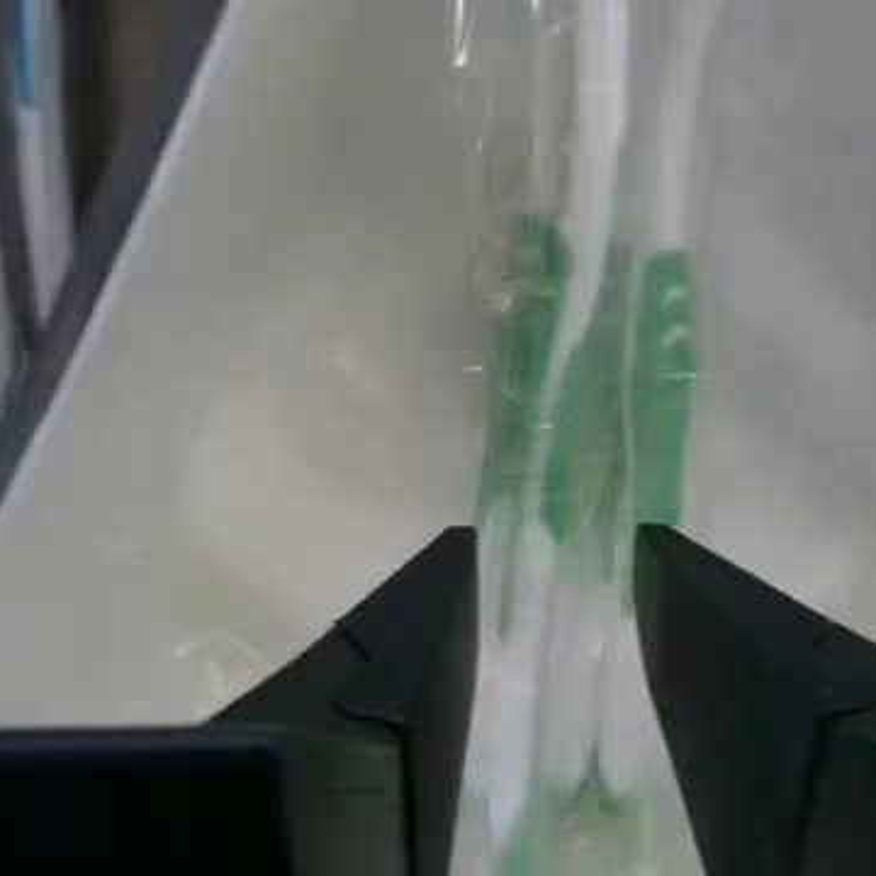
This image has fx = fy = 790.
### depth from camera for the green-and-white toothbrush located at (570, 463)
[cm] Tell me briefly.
About 14.5cm.

